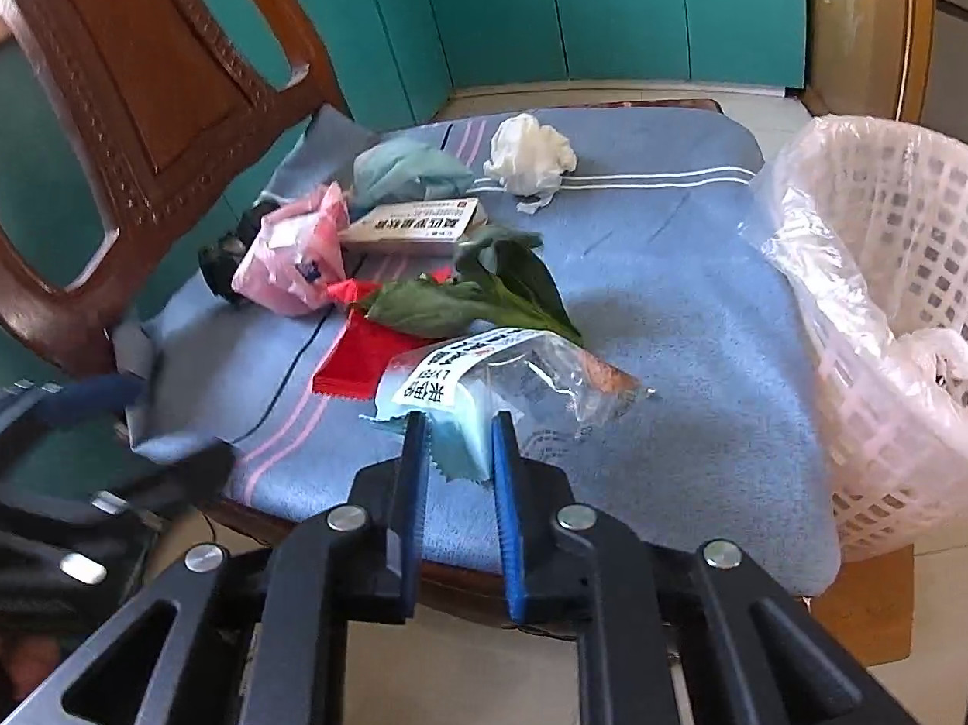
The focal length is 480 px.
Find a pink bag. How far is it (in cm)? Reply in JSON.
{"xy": [296, 262], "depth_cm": 26.1}
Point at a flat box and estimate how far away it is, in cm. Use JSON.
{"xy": [416, 223], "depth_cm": 30.1}
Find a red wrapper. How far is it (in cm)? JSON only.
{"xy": [362, 362], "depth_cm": 21.1}
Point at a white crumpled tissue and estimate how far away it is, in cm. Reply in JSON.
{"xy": [532, 153], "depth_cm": 30.3}
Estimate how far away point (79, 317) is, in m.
0.235
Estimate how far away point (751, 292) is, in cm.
21.2
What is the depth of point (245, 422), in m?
0.244
